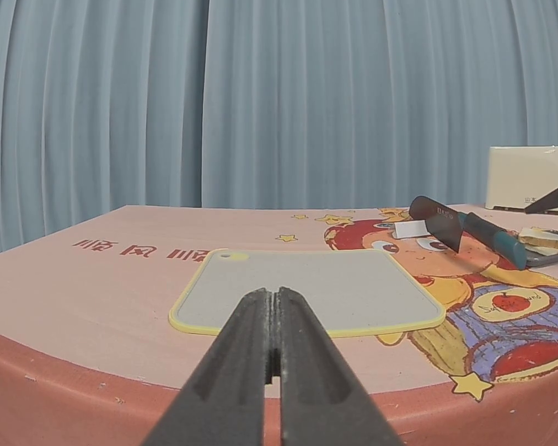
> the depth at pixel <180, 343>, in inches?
Pixel <180, 343> lies at roughly 8.8 inches from the camera.
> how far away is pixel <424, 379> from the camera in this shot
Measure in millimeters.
Measured from the camera, pixel <424, 379> is 182 millimeters away.
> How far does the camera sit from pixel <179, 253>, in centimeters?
The depth of pixel <179, 253> is 41.3 centimeters.
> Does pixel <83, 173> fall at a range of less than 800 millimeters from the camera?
no
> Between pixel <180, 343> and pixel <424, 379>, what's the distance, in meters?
The 3D distance between pixel <180, 343> and pixel <424, 379> comes to 0.181 meters.
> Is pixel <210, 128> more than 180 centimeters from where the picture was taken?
no
